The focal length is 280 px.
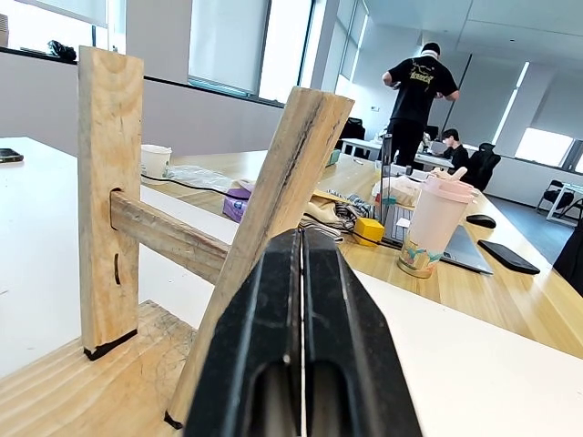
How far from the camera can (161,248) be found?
16.8 centimetres

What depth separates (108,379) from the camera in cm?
19.0

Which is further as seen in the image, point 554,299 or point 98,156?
point 554,299

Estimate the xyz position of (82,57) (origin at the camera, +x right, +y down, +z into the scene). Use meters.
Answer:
(-0.109, -0.087, 0.140)

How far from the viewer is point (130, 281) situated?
0.20 meters

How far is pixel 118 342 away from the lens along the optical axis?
214 millimetres

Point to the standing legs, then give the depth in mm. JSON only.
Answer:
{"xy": [274, 200], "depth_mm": 121}

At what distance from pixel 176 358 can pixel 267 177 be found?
0.17 metres

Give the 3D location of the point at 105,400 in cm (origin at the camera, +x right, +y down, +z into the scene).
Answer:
(-12.3, 11.0, 17.7)

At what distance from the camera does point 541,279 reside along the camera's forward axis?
57.3cm

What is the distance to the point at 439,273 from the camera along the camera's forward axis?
50.9cm

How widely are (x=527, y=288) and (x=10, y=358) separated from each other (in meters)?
0.73

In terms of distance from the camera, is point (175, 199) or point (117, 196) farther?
point (175, 199)

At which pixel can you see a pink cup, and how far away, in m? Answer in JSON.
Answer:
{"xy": [427, 223], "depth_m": 0.445}

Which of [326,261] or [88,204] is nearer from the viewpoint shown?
[326,261]

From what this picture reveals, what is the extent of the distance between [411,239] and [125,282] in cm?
41.8

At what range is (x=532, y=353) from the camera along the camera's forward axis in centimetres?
34.4

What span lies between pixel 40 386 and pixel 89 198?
128 mm

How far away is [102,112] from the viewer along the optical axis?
153mm
